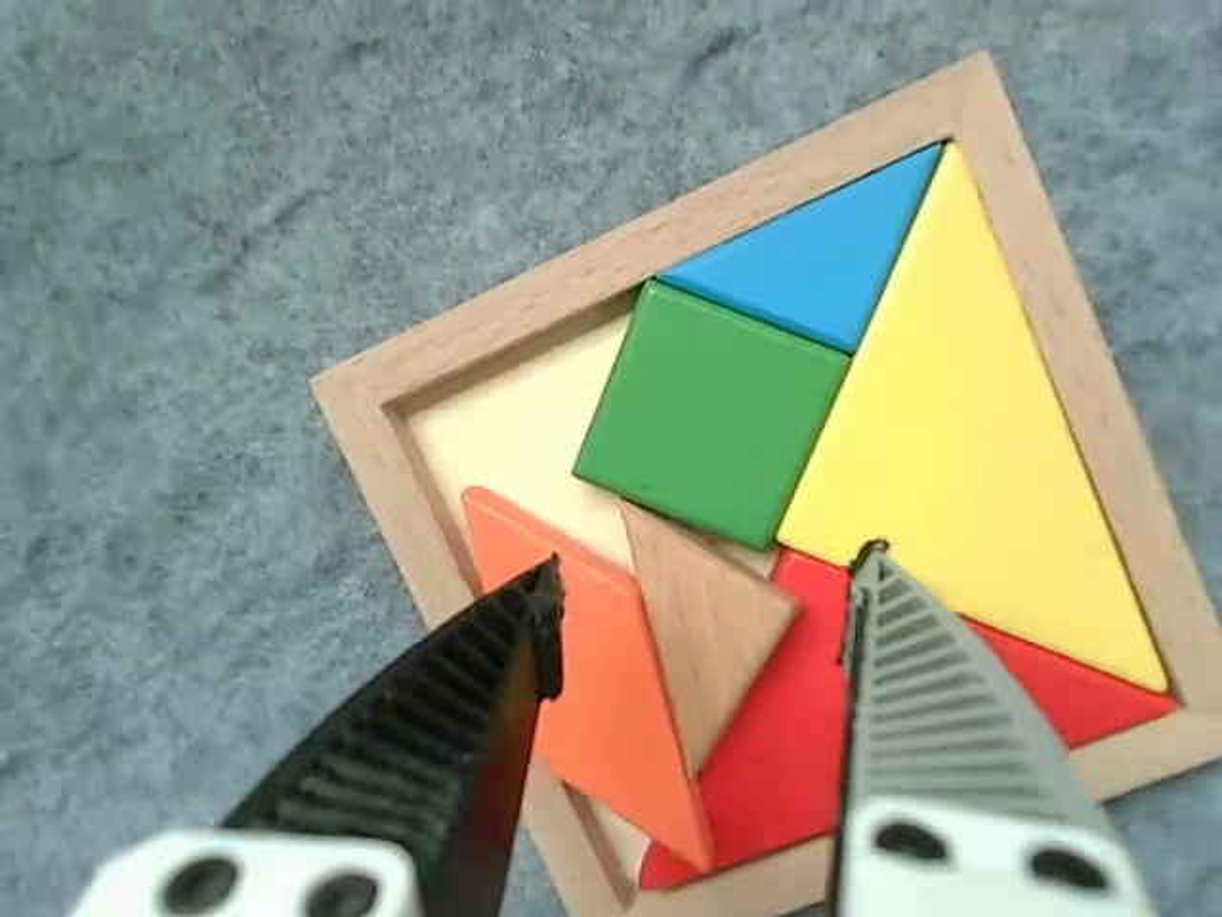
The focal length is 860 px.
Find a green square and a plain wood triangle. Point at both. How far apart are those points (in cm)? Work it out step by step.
Green square: pixel (715, 409), depth ≈ 14.0 cm
Plain wood triangle: pixel (707, 612), depth ≈ 14.5 cm
Gap in the image plane ≈ 3.4 cm
Depth gap = 14.5 − 14.0 = 0.5 cm
Straight-line distance = √(gap in the image plane² + depth gap²) = √(3.4² + 0.5²) = 3.4 cm
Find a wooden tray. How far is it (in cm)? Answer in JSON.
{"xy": [365, 409], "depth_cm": 14.8}
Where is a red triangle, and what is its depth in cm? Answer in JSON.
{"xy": [804, 725], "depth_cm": 14.6}
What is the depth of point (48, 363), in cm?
16.1
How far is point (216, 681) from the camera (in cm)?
16.7
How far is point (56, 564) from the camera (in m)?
0.166
